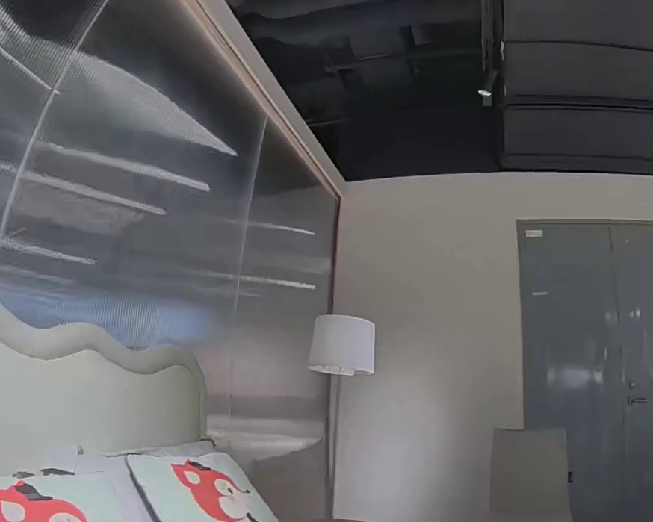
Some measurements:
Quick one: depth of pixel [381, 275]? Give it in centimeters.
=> approx. 314.9 cm
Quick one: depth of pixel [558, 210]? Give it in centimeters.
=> approx. 282.2 cm
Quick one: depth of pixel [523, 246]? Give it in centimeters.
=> approx. 283.1 cm
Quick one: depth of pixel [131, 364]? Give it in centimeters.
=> approx. 131.1 cm
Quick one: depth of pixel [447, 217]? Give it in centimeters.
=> approx. 312.5 cm
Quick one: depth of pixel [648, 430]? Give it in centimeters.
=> approx. 206.3 cm
